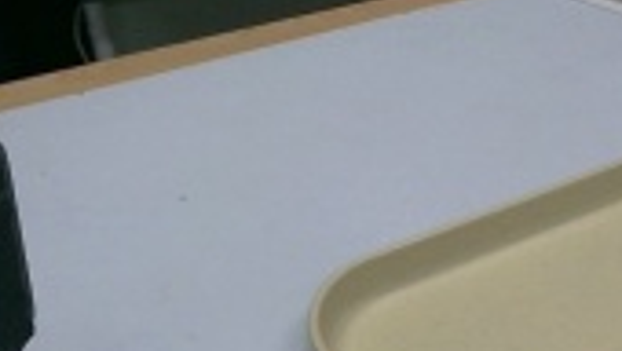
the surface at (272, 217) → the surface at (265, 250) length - 0.02 meters
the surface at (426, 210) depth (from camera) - 0.29 meters
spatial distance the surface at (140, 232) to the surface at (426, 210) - 0.11 meters
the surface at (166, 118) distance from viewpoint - 0.39 meters
